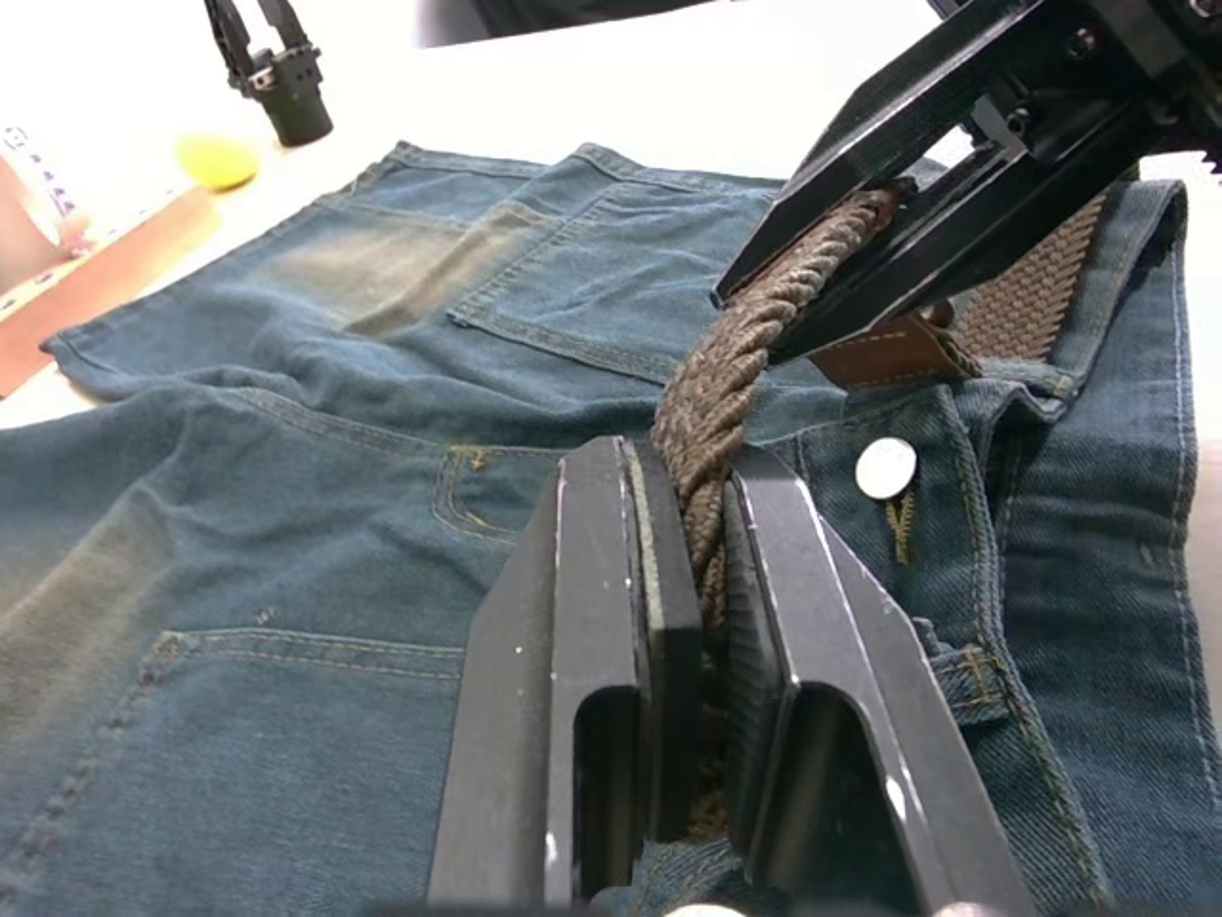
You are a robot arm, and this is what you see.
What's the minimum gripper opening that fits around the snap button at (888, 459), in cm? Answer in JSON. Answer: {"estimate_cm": 1.6}
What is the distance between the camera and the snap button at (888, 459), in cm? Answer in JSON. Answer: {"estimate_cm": 20.9}
